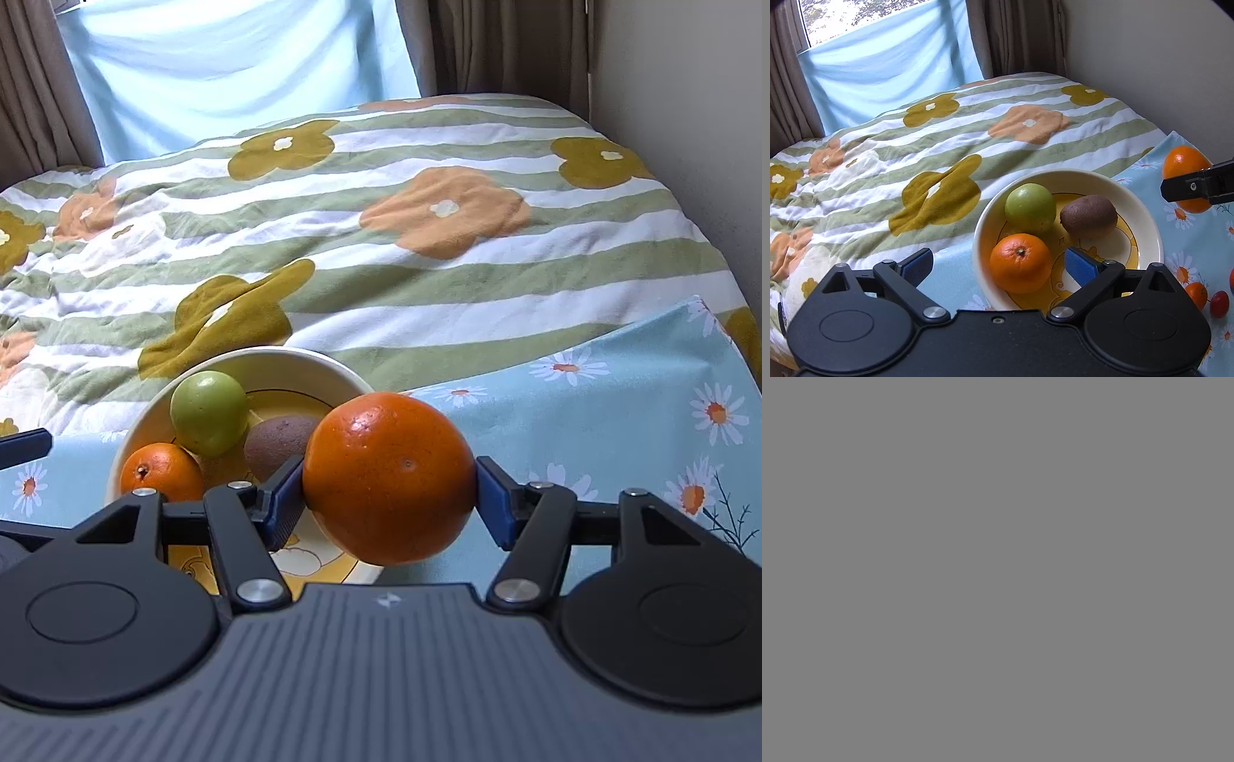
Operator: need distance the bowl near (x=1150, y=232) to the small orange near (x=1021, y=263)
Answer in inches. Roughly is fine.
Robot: 6
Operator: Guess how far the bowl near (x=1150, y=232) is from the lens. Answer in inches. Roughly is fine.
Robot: 8
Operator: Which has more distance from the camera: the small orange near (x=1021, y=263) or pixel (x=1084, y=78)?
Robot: pixel (x=1084, y=78)
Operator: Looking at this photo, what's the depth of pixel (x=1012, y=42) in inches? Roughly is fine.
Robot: 42
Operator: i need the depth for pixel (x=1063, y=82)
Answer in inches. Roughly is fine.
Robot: 39
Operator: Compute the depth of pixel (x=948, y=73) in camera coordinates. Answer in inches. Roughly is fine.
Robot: 49
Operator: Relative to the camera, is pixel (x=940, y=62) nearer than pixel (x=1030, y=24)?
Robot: no
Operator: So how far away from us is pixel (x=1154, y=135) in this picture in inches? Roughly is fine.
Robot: 23
